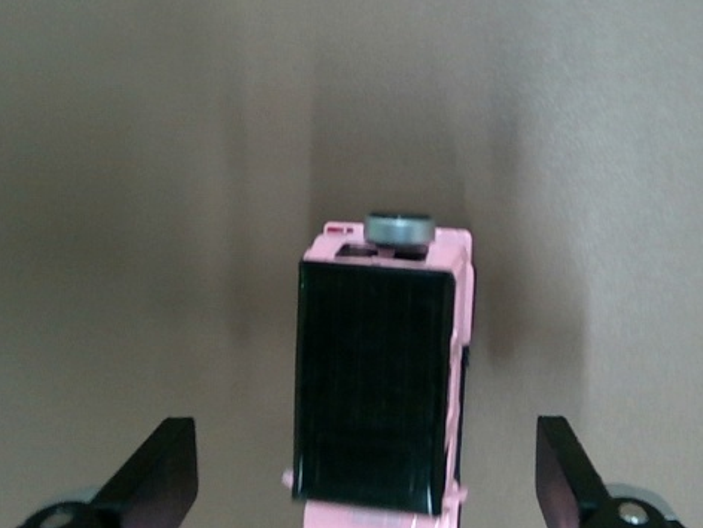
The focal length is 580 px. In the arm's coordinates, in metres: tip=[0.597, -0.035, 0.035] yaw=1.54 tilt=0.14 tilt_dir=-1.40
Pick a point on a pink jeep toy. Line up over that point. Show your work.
Pink jeep toy: at (377, 404)
Going straight down, the gripper lands at: (367, 427)
Offset right in the image ≈ 0.007 m
Offset up in the image ≈ 0.017 m
Image right, in the arm's axes = (cos(yaw), sin(yaw)) = (cos(1.54), sin(1.54)) = (0.031, 1.000)
Image up, in the arm's axes = (-sin(yaw), cos(yaw)) = (-1.000, 0.031)
Move = offset right × image right + offset up × image up = 0.007 × (0.031, 1.000) + 0.017 × (-1.000, 0.031) = (-0.017, 0.008) m
New position = tip + move = (0.597, -0.035) + (-0.017, 0.008) = (0.580, -0.027) m
Distance to move = √((-0.017)² + 0.008²) = 0.019 m
Lined up before the move (within 0.02 m)? 0.019 < 0.02, so yes
